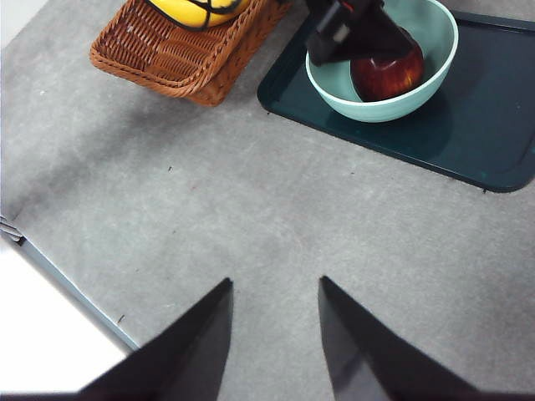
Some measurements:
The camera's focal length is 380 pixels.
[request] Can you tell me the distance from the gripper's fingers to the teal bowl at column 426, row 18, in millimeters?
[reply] 295
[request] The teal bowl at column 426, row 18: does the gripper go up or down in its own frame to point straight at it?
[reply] up
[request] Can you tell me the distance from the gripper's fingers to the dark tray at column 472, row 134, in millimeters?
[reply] 261
